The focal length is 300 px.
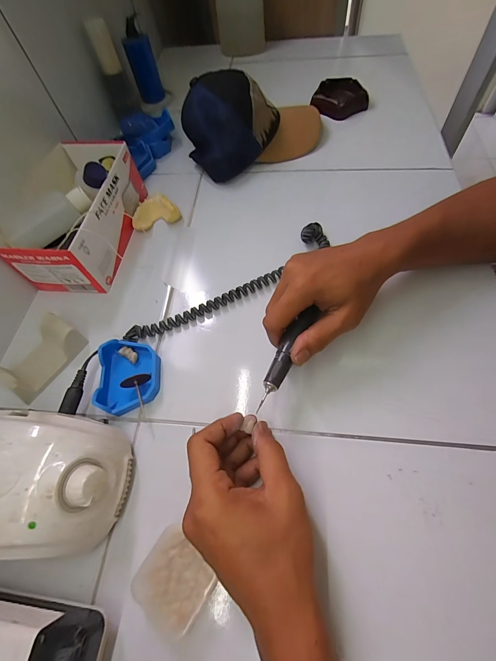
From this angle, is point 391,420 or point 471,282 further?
point 471,282

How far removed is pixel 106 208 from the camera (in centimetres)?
37.8

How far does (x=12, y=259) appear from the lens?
0.350 metres

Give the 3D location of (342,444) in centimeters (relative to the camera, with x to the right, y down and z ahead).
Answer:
(9.1, 10.8, 29.9)

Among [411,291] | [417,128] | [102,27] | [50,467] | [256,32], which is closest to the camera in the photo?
[50,467]

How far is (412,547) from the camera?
260 millimetres

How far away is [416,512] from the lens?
270 millimetres

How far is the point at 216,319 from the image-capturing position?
37.2 centimetres

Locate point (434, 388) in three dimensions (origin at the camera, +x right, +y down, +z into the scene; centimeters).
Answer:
(19.4, 5.9, 32.0)

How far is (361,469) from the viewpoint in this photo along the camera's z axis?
0.288m

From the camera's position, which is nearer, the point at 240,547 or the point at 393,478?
the point at 240,547

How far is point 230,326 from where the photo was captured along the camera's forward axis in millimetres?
371

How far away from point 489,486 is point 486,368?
0.116m

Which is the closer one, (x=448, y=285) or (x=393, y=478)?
(x=393, y=478)

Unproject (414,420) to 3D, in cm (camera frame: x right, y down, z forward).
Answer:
(16.3, 8.6, 30.2)

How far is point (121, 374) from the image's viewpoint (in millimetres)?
347

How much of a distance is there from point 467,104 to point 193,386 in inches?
53.86

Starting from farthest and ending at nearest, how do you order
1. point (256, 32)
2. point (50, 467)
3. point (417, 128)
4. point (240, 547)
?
point (417, 128)
point (256, 32)
point (50, 467)
point (240, 547)

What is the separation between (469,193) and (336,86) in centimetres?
39.2

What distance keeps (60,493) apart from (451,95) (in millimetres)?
1459

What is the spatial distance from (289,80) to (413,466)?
34.77 inches

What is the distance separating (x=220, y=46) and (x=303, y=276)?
801 millimetres

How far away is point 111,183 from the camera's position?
0.387m
